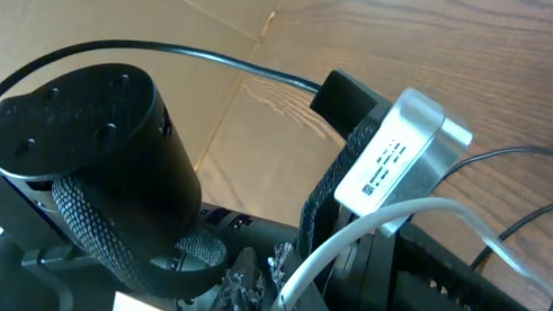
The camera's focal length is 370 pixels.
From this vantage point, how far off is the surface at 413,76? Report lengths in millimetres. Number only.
465
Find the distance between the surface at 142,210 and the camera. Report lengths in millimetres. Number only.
126
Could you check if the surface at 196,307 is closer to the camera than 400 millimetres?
Yes.
